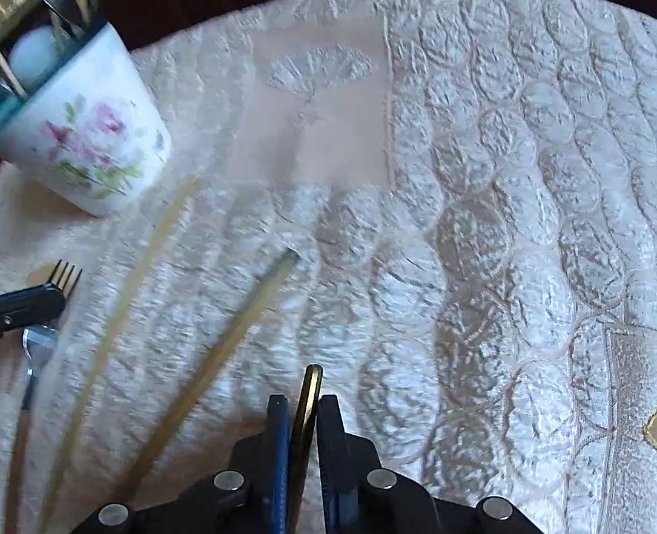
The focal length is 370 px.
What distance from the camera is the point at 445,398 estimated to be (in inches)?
4.72

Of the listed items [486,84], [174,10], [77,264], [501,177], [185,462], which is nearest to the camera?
[185,462]

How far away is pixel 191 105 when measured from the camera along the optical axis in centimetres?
25.9

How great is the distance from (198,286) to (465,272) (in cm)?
12.3

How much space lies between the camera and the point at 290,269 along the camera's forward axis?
0.165m

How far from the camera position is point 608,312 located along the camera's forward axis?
0.117 metres

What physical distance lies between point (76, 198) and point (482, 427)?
0.273 m

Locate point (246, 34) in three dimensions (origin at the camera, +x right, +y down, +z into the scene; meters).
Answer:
(-0.056, -0.176, 0.236)

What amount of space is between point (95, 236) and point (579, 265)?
11.36 inches

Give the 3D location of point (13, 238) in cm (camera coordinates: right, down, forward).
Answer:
(-30.6, -4.0, 27.0)

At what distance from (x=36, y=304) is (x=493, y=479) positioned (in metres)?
0.238

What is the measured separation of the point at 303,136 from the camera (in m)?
0.208

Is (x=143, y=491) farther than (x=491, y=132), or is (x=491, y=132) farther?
(x=491, y=132)

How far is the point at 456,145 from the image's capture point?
0.584 ft

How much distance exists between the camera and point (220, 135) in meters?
0.235

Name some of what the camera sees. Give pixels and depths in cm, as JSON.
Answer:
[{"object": "thicker chopstick", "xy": [215, 358], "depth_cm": 15.1}, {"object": "quilted tablecloth", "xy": [533, 155], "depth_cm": 16.4}, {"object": "small brass fork", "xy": [308, 398], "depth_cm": 11.5}, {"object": "pale thin chopstick", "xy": [123, 305], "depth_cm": 18.3}, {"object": "floral cup", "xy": [79, 125], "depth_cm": 17.3}]

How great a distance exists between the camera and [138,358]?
16.2 centimetres

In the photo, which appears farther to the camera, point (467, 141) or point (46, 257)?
point (46, 257)
